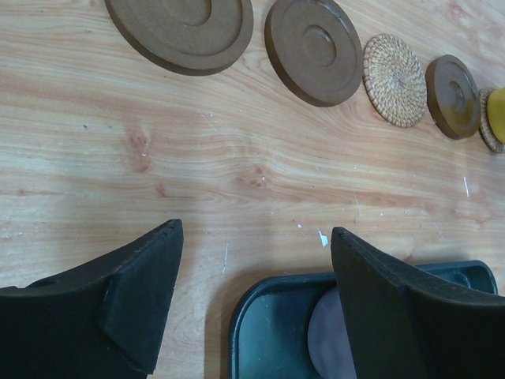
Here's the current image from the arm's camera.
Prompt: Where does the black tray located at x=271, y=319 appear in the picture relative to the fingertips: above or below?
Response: below

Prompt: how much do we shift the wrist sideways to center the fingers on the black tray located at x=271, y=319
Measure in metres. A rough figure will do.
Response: right by 0.01

